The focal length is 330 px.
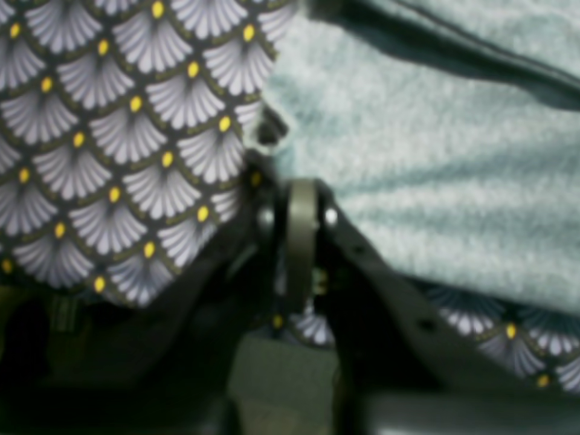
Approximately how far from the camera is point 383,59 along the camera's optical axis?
0.492 ft

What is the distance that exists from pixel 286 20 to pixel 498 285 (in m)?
0.15

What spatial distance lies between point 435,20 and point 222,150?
0.11 meters

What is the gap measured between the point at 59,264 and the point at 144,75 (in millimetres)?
90

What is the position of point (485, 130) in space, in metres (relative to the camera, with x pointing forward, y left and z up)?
(0.145, -0.086, 0.038)

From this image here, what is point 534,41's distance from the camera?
139mm

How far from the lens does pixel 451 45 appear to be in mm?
145

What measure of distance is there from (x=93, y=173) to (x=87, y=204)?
1.4 centimetres

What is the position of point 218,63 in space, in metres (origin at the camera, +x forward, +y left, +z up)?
(0.141, 0.031, 0.066)

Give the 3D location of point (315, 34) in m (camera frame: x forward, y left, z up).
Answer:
(0.145, -0.011, 0.081)

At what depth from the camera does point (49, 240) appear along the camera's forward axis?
0.14 metres

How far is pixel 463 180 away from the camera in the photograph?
14.4cm

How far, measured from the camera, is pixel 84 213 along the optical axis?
0.14 meters

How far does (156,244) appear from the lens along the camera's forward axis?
0.468 feet

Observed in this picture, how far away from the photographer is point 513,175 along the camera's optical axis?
0.14m

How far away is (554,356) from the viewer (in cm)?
14.4

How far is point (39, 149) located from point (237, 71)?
0.09m

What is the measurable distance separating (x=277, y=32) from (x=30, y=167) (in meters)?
0.12
